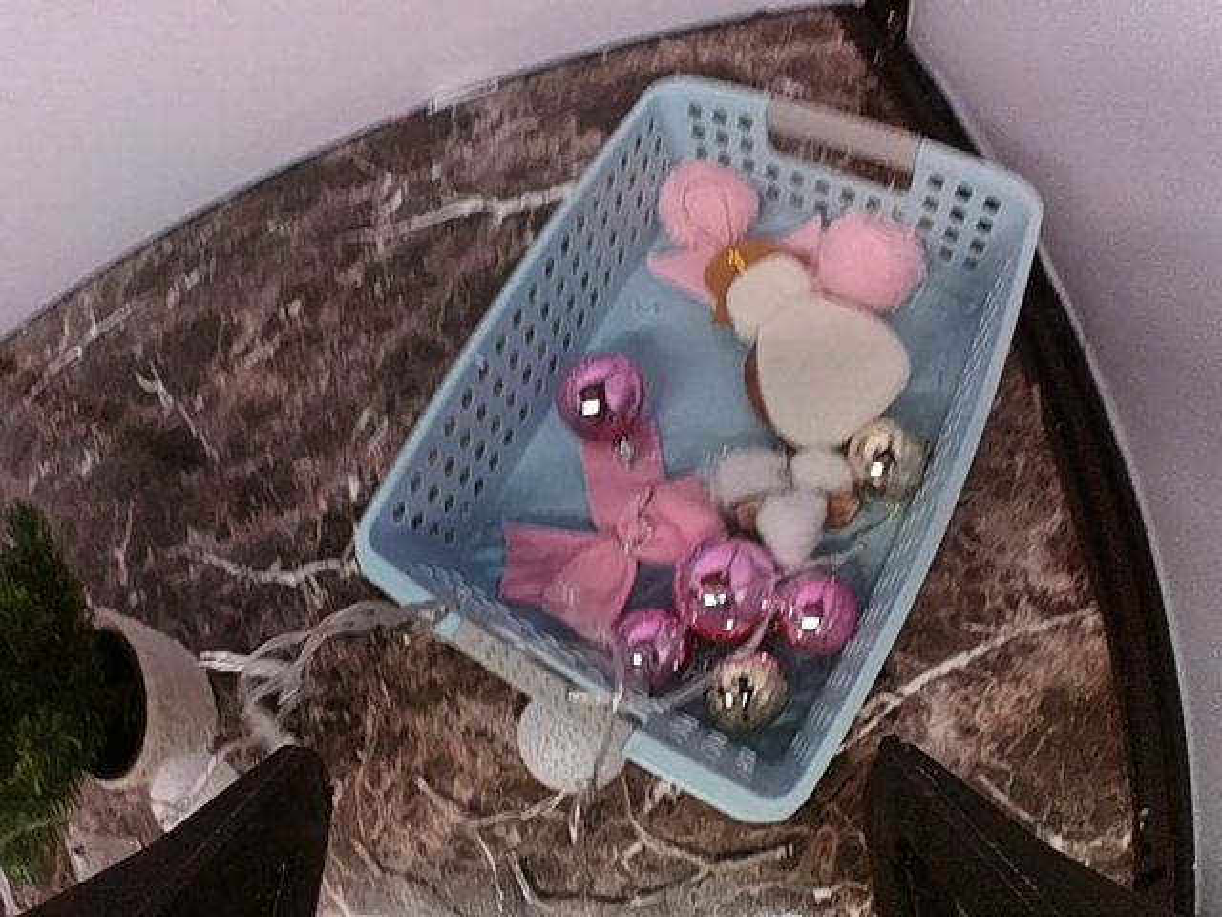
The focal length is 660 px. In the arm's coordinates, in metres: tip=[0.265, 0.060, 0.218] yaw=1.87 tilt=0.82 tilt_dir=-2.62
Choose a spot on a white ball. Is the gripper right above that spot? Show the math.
White ball: pixel (562, 734)
Going straight down, the gripper lands at: (693, 727)
Error right in the picture ≈ -0.054 m
Error up in the picture ≈ -0.003 m
Picture right, in the arm's axes = (cos(yaw), sin(yaw)) = (cos(1.87), sin(1.87)) = (-0.295, 0.956)
Picture up, in the arm's axes = (-sin(yaw), cos(yaw)) = (-0.956, -0.295)
Move = error right × picture right + error up × picture up = -0.054 × (-0.295, 0.956) + (-0.003) × (-0.956, -0.295) = (0.019, -0.051) m
Target = tip + move = (0.265, 0.060) + (0.019, -0.051) = (0.284, 0.009) m
Length of the move = √(0.019² + (-0.051)²) = 0.054 m
Lined up (within 0.02 m)? 0.054 ≥ 0.02, so no
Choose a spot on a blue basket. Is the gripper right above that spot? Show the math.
Blue basket: pixel (489, 459)
Going straight down, the gripper lands at: (693, 727)
Error right in the picture ≈ -0.098 m
Error up in the picture ≈ 0.129 m
Picture right, in the arm's axes = (cos(yaw), sin(yaw)) = (cos(1.87), sin(1.87)) = (-0.295, 0.956)
Picture up, in the arm's axes = (-sin(yaw), cos(yaw)) = (-0.956, -0.295)
Move = error right × picture right + error up × picture up = -0.098 × (-0.295, 0.956) + 0.129 × (-0.956, -0.295) = (-0.094, -0.132) m
Target = tip + move = (0.265, 0.060) + (-0.094, -0.132) = (0.171, -0.072) m
Length of the move = √((-0.094)² + (-0.132)²) = 0.162 m
Lined up (within 0.02 m)? 0.162 ≥ 0.02, so no
